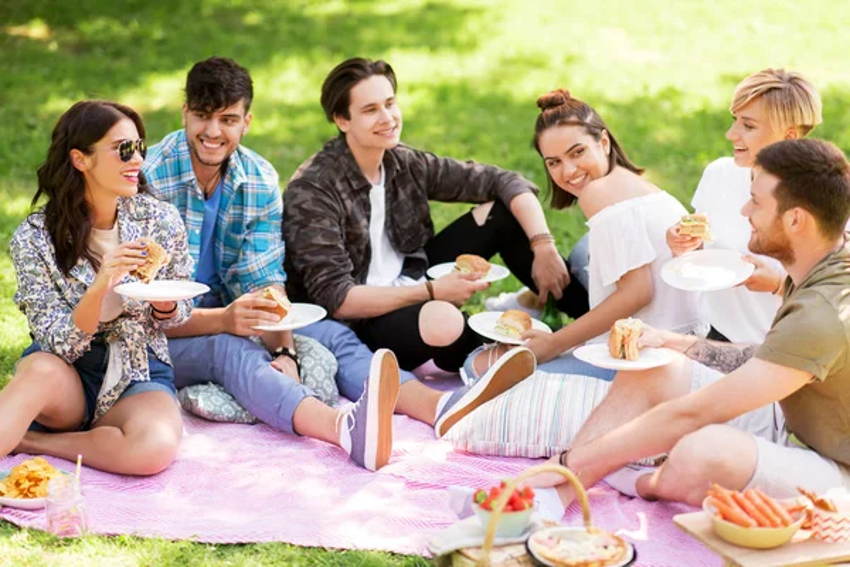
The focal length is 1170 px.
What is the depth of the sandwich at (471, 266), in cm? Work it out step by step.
Edge pixels: (455, 262), (490, 267)
True span ≈ 17.5 cm
Span in pixels = √((490 − 455)² + (267 − 262)²) = 35 px
Distance from the camera = focal length × true span / span in pixels = 1170 × 17.5 / 35 = 585.0 cm
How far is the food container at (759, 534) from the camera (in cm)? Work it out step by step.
Edge pixels: (703, 510), (800, 527)
True span ≈ 28.1 cm
Span in pixels = √((800 − 703)² + (527 − 510)²) = 98 px
Distance from the camera = focal length × true span / span in pixels = 1170 × 28.1 / 98 = 335.5 cm
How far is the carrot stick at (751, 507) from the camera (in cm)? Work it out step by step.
Edge pixels: (736, 491), (767, 527)
True span ≈ 13.8 cm
Span in pixels = √((767 − 736)² + (527 − 491)²) = 48 px
Distance from the camera = focal length × true span / span in pixels = 1170 × 13.8 / 48 = 336.4 cm
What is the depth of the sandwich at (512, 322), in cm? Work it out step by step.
Edge pixels: (496, 326), (532, 326)
True span ≈ 16.6 cm
Span in pixels = 532 − 496 = 36 px
Distance from the camera = focal length × true span / span in pixels = 1170 × 16.6 / 36 = 539.5 cm
